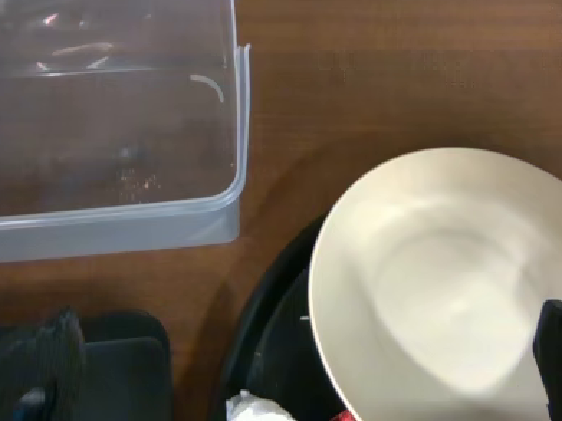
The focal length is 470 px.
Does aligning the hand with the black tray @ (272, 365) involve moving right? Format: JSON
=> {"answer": false}
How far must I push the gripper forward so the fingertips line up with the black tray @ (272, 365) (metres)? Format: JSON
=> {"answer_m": 0.14}
